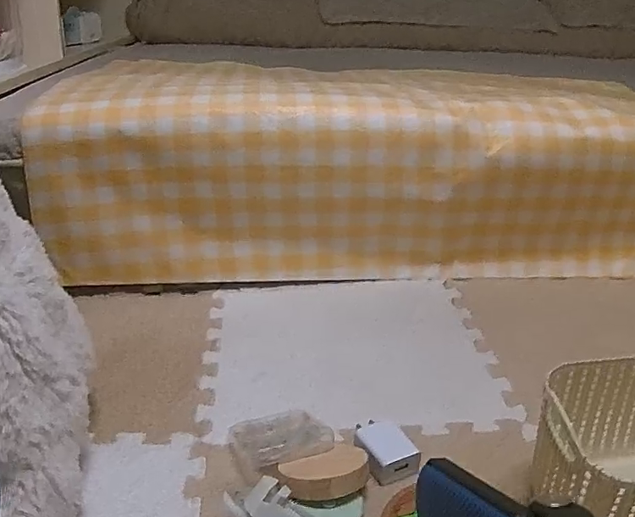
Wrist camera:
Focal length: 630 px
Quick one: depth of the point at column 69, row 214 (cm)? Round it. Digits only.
71
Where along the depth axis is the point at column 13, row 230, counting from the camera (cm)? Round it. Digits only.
45
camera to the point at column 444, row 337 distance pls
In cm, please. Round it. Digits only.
67
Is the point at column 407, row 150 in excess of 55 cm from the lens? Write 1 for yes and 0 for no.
1
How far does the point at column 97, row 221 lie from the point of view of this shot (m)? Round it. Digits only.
0.72
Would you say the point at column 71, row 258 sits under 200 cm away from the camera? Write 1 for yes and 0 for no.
1
